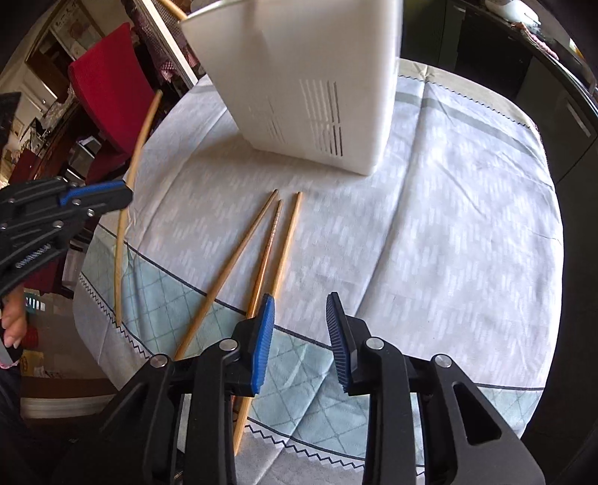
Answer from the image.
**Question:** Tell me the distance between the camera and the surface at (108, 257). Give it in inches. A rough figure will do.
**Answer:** 9 inches

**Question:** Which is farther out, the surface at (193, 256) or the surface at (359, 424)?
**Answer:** the surface at (193, 256)

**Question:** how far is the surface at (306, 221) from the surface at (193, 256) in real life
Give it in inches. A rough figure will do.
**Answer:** 4 inches

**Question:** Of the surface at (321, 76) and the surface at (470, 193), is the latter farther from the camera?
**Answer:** yes

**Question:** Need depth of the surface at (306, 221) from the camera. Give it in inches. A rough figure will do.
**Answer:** 7 inches

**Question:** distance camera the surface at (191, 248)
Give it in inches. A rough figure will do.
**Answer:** 8 inches

